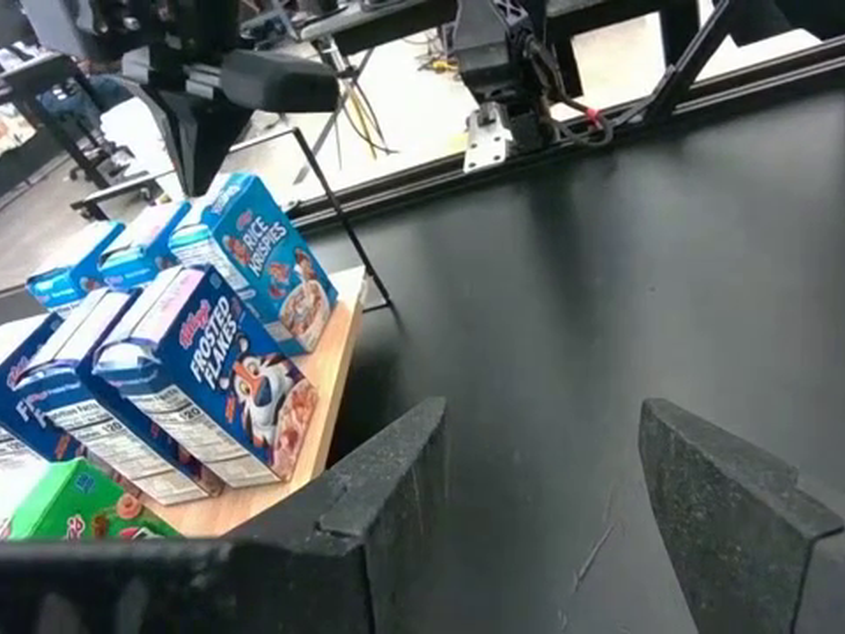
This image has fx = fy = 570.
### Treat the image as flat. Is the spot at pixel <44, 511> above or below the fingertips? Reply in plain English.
The spot at pixel <44, 511> appears below the fingertips in the image.

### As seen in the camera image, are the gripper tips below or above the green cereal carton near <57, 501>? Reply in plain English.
In the camera image, the gripper tips are above the green cereal carton near <57, 501>.

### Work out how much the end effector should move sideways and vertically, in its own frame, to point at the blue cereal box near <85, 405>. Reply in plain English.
To center the blue cereal box near <85, 405> on the tool axis, the gripper moves 22.2 centimetres left and 8.5 centimetres down.

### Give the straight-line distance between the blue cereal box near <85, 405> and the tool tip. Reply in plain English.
The straight-line distance between the gripper tips and the blue cereal box near <85, 405> is 28.8 centimetres.

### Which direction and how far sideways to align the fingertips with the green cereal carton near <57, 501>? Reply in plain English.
Lining my fingers up with the green cereal carton near <57, 501> takes a sideways move of 17.2 centimetres left.

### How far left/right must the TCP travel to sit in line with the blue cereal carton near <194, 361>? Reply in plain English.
The lateral shift required before the jaws line up with the blue cereal carton near <194, 361> is 16.3 centimetres left.

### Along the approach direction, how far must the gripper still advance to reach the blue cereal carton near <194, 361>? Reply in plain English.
For the fingertips to be even with the blue cereal carton near <194, 361>, the arm must advance 16.7 centimetres.

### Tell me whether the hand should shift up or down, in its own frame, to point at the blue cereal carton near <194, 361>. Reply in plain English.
For pointing at the blue cereal carton near <194, 361>, the required vertical shift in the tool frame is down.

